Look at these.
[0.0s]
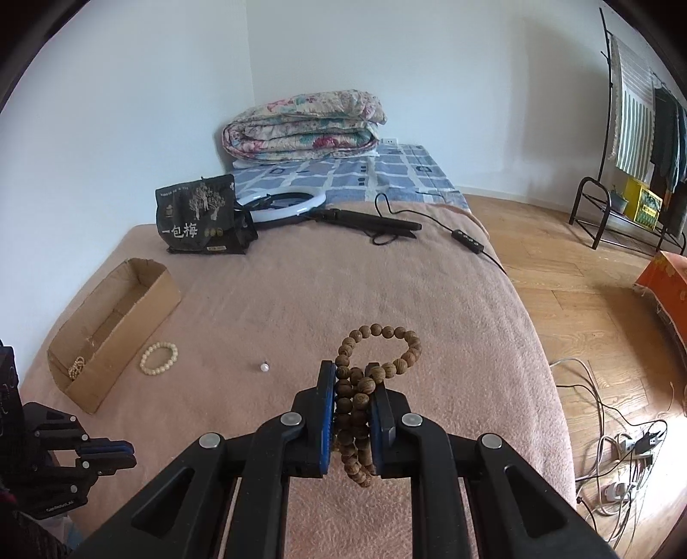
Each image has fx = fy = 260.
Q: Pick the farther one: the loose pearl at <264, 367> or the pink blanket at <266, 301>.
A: That's the pink blanket.
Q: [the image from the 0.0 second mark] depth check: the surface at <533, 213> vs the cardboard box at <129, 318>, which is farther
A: The surface at <533, 213>, I'd say.
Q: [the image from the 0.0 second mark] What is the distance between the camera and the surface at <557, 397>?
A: That's 0.223 metres.
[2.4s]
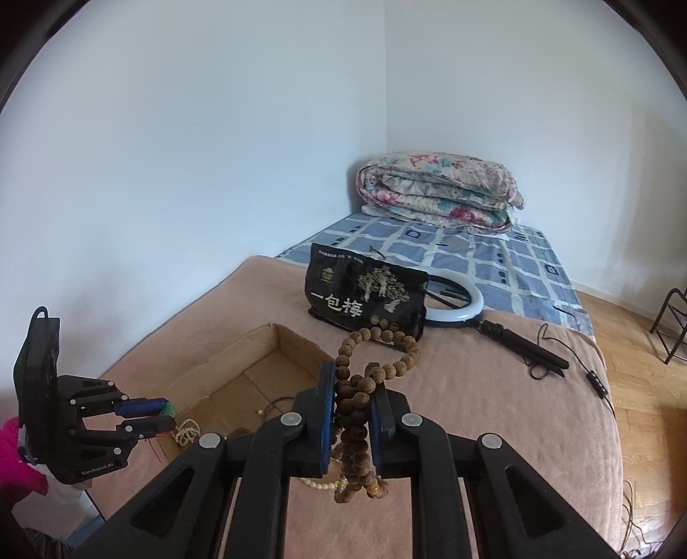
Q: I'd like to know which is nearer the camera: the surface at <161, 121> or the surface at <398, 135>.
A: It looks like the surface at <161, 121> is nearer.
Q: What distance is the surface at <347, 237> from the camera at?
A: 0.977 metres, roughly.
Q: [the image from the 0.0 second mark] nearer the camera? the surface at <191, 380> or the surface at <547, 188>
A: Pretty sure it's the surface at <191, 380>.
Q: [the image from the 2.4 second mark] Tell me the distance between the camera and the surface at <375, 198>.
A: 1.130 metres, roughly.
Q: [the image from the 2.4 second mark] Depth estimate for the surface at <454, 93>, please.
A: About 1.063 metres from the camera.
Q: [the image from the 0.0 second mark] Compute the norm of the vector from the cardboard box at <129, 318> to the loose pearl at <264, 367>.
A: Close to 0.212 metres.
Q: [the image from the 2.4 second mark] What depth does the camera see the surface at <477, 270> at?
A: 0.759 metres from the camera.
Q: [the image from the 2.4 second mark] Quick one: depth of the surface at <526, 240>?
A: It's 1.039 metres away.
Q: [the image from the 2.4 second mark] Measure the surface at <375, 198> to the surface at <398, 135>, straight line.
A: Looks like 0.604 metres.
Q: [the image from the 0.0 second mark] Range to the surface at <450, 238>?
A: The depth is 0.466 metres.
